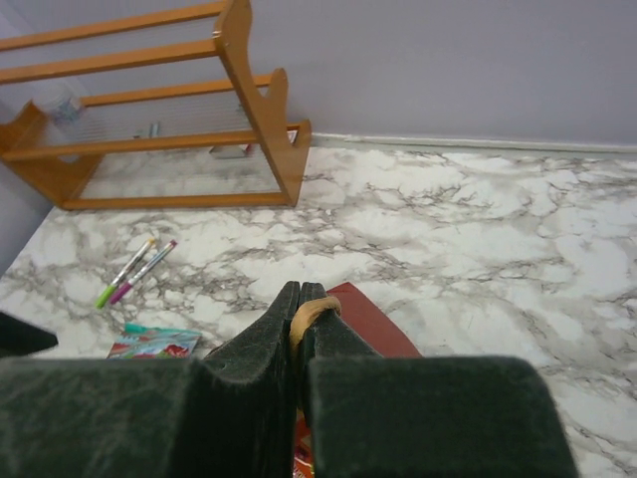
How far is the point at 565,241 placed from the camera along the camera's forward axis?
1.727ft

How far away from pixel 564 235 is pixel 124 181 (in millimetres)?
790

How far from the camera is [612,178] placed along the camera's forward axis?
0.564m

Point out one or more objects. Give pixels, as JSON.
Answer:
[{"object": "cord handle", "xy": [315, 307]}]

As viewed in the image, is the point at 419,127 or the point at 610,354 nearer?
the point at 610,354

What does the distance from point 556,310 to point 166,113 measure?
2.082ft

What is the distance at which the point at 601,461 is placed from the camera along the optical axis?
0.393 m

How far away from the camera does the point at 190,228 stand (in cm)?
68.7

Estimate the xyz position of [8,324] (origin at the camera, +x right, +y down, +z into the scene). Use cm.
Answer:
(-27.2, 7.2, 33.7)

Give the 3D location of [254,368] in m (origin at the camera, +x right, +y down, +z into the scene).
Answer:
(-0.012, 0.023, 0.071)

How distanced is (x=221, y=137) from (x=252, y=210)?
0.159 meters

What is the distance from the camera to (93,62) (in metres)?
0.470

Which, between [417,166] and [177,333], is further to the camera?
[417,166]

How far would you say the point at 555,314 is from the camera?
0.479 metres

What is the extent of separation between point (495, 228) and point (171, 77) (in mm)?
602

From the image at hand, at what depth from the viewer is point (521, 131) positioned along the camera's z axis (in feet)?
2.074

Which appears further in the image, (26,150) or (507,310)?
(26,150)

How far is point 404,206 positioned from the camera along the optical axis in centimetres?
61.5
